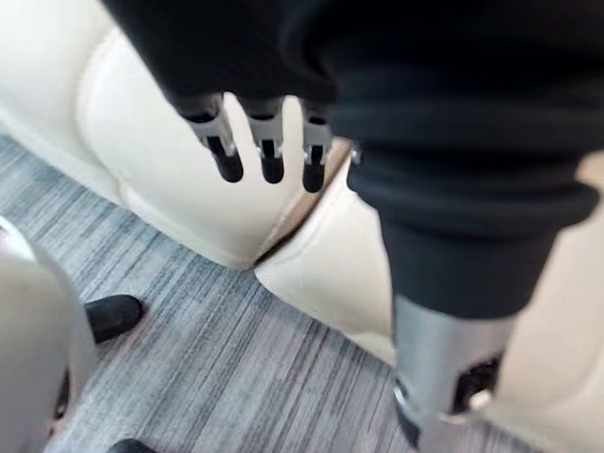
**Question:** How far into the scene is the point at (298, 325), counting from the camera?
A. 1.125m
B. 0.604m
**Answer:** B

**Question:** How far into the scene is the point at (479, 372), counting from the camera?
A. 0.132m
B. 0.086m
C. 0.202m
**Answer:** B

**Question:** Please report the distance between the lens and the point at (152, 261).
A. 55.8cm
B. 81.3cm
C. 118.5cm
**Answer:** A

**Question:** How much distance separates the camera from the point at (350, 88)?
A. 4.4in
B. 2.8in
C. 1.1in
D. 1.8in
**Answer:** D

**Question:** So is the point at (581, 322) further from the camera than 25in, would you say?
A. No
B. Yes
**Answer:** A

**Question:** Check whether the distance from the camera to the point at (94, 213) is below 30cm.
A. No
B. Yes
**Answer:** A

